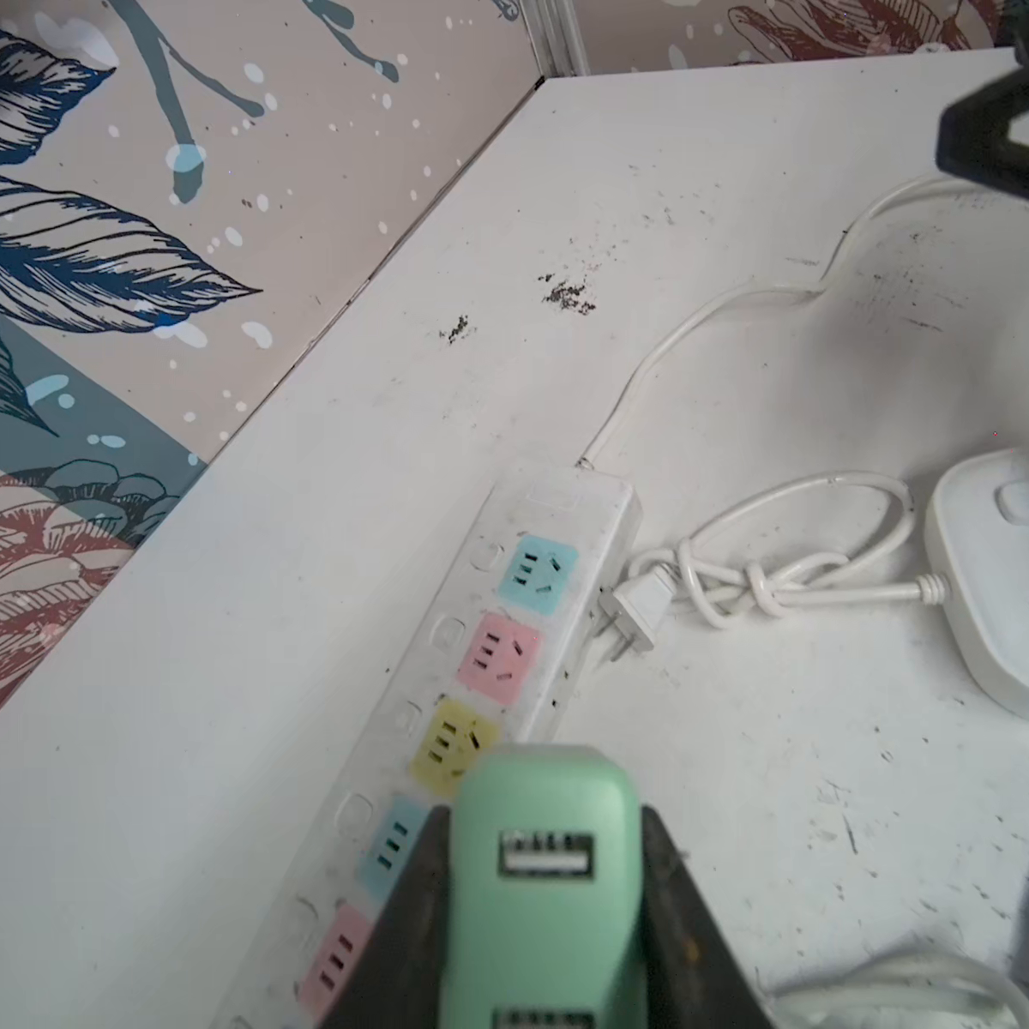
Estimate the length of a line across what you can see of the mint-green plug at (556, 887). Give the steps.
True size ≈ 2.4 cm
Edges: (450, 887), (641, 887)
Size in pixels = 641 - 450 = 191 px
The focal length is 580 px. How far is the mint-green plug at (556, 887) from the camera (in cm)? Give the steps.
Depth = focal length * true size / size in pixels = 580 * 2.4 / 191 = 7.3 cm
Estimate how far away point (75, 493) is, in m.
0.46
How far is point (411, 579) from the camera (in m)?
0.35
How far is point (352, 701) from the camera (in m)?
0.32
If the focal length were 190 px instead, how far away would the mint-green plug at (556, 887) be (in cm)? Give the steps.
Depth = focal length * true size / size in pixels = 190 * 2.4 / 191 = 2.4 cm
